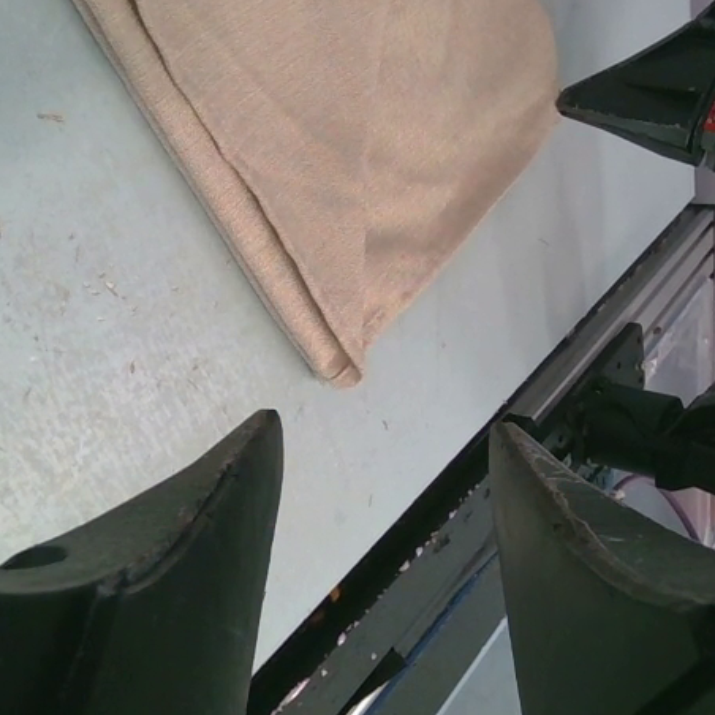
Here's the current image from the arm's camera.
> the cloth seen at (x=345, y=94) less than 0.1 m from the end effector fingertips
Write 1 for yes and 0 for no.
0
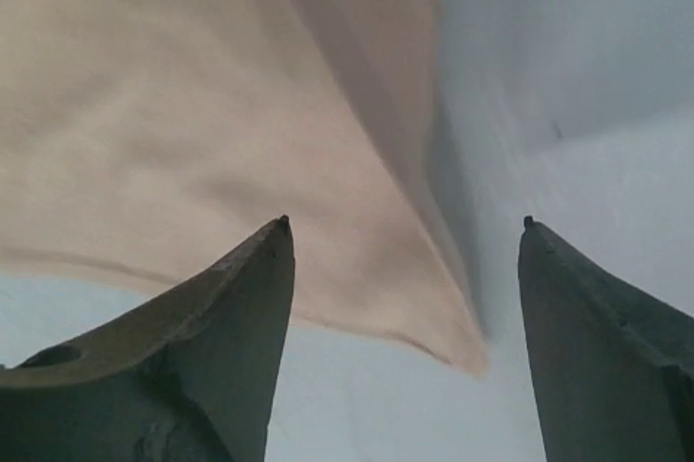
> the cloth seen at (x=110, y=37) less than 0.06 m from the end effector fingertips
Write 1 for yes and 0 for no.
0
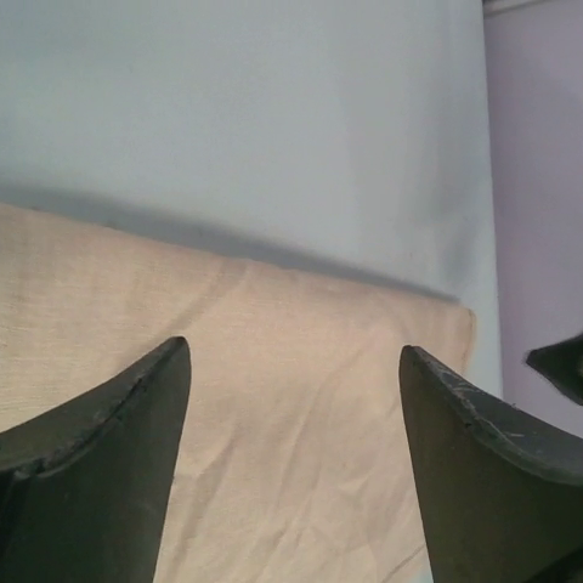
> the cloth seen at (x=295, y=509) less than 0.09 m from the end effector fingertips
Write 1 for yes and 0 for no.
0
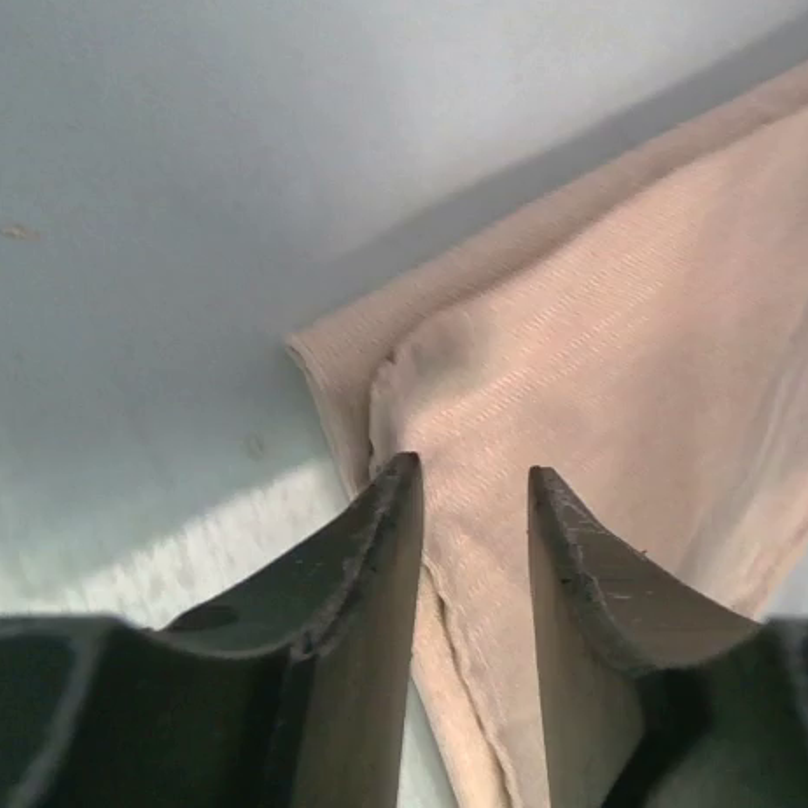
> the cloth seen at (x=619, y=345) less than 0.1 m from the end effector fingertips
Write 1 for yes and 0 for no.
1
